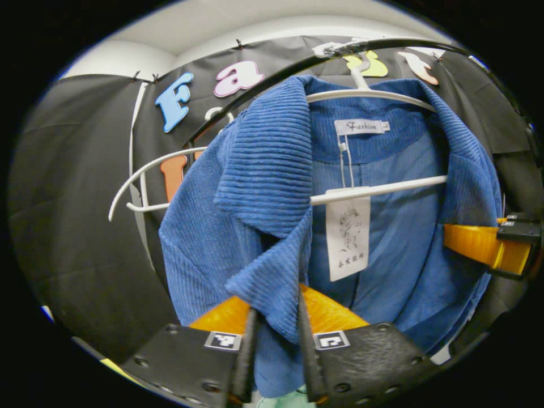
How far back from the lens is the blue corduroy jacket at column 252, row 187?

3.7in

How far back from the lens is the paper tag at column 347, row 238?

5.0in

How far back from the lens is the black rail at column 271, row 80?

6.8in

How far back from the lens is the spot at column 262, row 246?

4.1in

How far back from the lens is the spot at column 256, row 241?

4.1in

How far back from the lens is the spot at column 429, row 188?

4.2in

